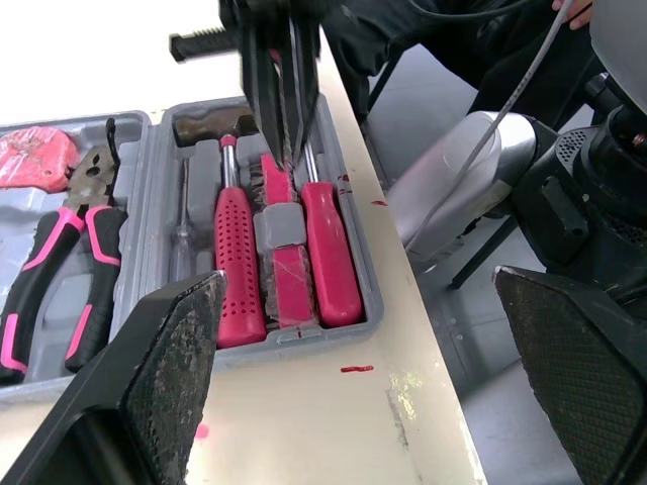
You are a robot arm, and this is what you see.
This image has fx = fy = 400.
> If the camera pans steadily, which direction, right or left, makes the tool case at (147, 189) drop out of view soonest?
Right.
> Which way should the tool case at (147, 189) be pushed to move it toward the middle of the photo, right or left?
Right.
